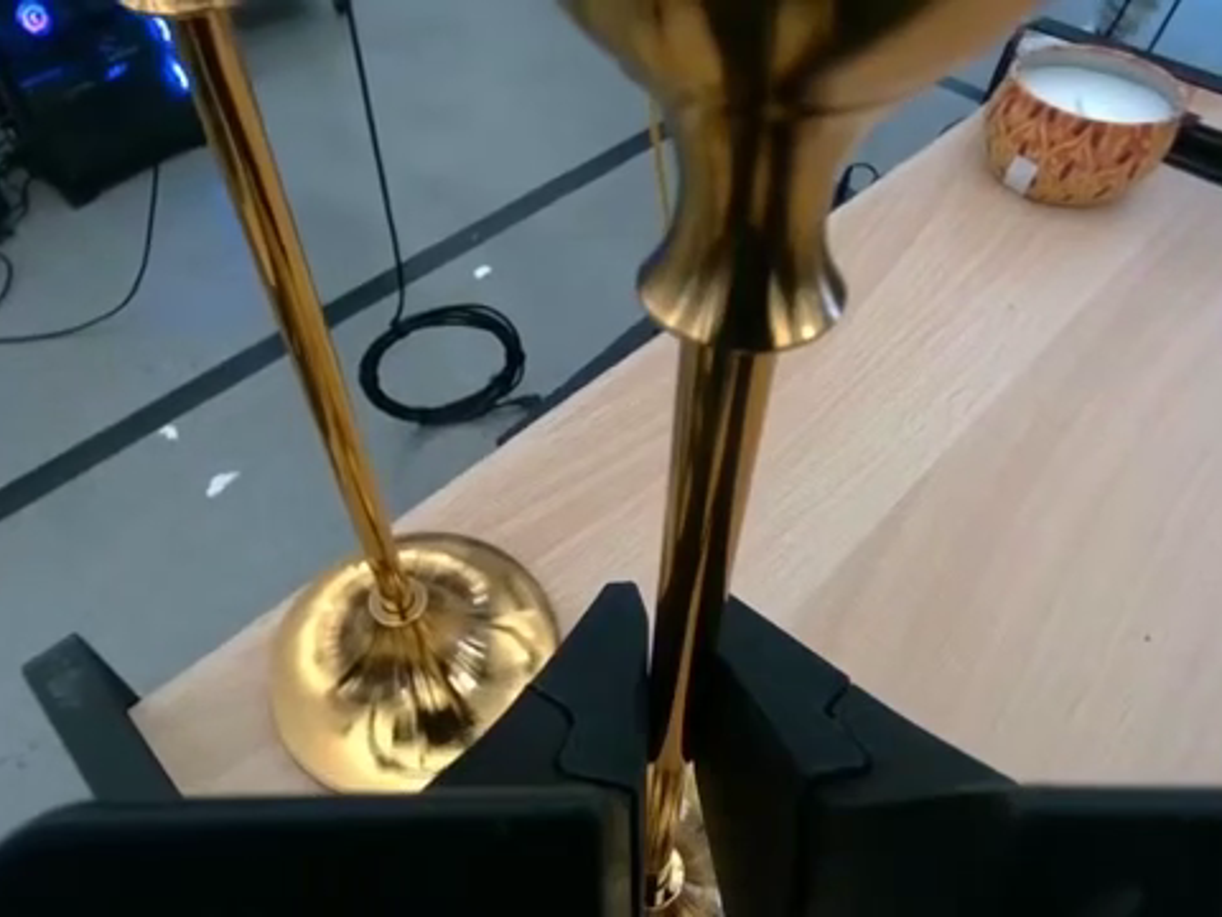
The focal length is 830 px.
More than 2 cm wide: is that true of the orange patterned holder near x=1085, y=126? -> Yep
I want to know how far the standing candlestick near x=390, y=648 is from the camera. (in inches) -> 6.9 in
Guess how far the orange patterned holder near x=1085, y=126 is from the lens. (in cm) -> 27.9 cm
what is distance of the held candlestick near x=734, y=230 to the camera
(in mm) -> 49 mm
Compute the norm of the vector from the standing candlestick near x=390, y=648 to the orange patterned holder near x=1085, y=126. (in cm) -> 28.4 cm
